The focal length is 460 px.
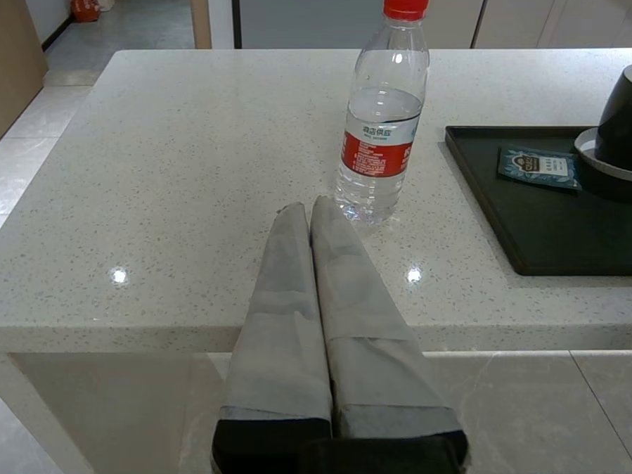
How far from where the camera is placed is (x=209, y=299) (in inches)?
15.15

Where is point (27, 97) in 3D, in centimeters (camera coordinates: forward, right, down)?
(213.4, -143.5, -69.8)

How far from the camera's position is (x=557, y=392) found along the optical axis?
1.26 m

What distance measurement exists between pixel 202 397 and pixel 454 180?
885 millimetres

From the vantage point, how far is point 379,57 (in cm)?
37.5

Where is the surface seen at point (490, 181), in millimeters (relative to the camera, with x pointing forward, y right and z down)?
(530, 191, -61)

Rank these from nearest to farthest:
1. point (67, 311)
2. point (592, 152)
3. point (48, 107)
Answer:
point (67, 311) < point (592, 152) < point (48, 107)

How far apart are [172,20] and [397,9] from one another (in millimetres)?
3252

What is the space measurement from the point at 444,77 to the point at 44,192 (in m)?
0.59

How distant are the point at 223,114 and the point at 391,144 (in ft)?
0.97

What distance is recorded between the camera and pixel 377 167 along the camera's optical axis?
421 mm

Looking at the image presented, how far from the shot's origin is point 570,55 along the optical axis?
2.653 ft

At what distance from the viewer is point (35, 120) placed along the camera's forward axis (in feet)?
6.78

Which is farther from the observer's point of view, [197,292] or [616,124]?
[616,124]

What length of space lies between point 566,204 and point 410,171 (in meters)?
0.16

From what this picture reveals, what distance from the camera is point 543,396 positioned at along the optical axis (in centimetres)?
124.5

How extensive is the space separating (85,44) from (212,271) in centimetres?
292.3

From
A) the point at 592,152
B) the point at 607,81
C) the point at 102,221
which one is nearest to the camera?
the point at 102,221

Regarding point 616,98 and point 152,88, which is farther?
point 152,88

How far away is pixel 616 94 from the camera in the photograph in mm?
524

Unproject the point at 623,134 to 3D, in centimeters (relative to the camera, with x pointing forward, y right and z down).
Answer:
(52.4, 32.6, -10.9)

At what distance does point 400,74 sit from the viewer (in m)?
0.38

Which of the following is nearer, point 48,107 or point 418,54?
point 418,54
